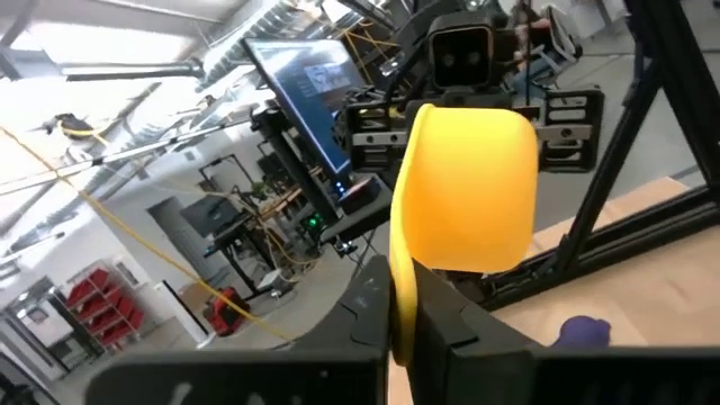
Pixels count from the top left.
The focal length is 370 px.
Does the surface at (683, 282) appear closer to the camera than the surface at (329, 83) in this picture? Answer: Yes.
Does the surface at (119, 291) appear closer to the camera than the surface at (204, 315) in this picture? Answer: No.
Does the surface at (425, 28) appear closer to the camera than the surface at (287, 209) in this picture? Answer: Yes.
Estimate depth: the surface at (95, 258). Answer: Roughly 4.88 meters.
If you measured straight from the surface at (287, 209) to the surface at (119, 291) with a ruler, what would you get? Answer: Roughly 2.59 meters.
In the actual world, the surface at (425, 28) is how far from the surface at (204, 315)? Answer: Roughly 4.37 meters.
